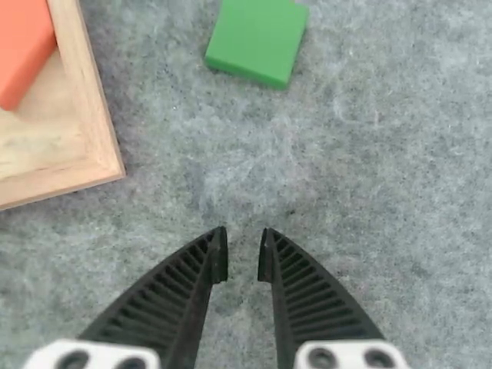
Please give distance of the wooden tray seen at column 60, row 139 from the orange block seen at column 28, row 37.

1.5 inches

